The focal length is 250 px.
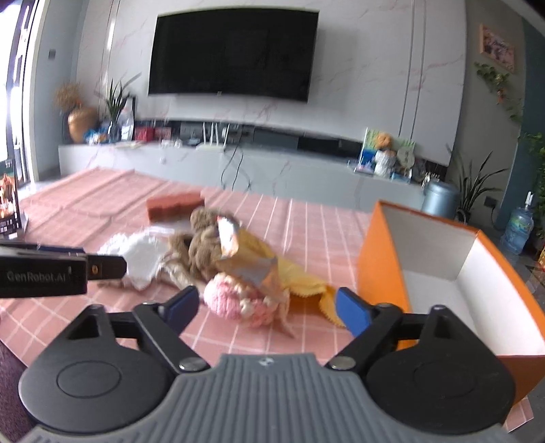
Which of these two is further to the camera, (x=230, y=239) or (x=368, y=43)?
(x=368, y=43)

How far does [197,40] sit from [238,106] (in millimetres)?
616

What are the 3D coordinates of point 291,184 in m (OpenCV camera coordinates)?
(0.149, -0.288, 1.610)

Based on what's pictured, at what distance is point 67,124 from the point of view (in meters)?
1.680

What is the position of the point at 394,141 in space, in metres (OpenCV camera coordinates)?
(0.897, -0.625, 1.570)

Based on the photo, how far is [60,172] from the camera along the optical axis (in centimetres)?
186.3

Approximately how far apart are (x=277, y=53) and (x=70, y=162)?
1.998 metres

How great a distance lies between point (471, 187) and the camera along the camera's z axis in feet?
4.797

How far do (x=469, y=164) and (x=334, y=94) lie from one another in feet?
4.046

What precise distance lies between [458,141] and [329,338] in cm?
202.4

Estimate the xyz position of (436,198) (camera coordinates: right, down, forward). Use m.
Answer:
(1.020, -0.187, 1.293)

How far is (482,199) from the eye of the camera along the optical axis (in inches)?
63.38

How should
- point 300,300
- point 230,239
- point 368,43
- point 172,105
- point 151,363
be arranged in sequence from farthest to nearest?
1. point 172,105
2. point 368,43
3. point 300,300
4. point 230,239
5. point 151,363

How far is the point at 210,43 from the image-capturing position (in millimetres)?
1390

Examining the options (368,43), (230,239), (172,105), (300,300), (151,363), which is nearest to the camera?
(151,363)

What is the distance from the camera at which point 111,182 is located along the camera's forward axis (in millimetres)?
639

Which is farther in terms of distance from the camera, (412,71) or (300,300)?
(412,71)

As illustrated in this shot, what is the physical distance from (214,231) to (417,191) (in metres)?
1.582

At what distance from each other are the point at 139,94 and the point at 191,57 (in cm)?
58.6

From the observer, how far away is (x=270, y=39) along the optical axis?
1334 millimetres

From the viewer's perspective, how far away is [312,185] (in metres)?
1.588

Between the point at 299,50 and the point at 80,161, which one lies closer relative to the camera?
the point at 299,50

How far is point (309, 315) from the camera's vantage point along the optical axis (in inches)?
11.97
